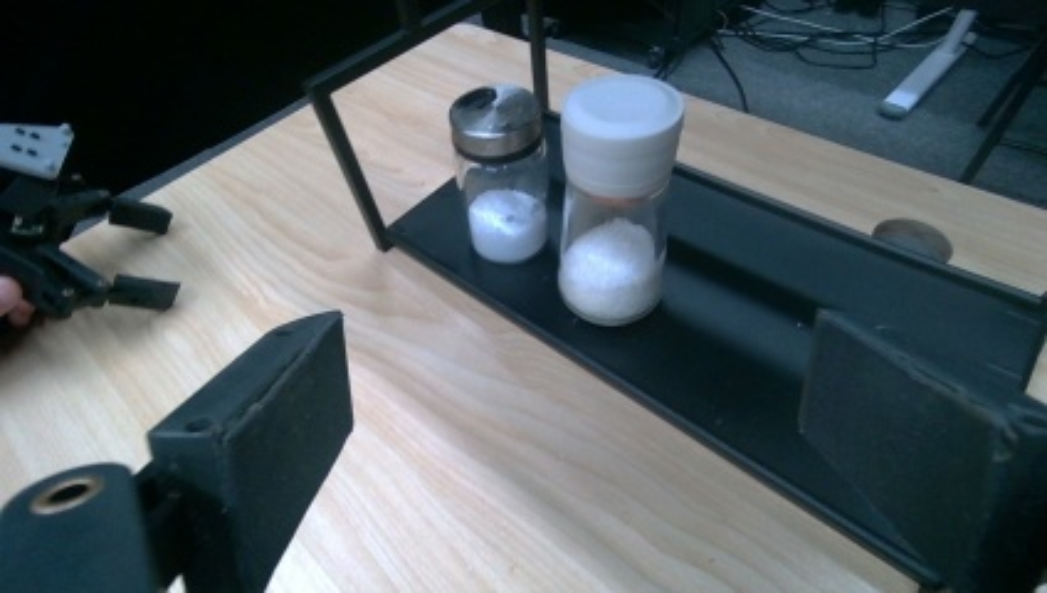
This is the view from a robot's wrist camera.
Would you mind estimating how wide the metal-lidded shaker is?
Roughly 5.6 cm.
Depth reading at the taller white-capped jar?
Roughly 25.5 cm.
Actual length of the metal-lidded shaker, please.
Roughly 11.1 cm.
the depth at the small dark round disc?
Roughly 37.8 cm.
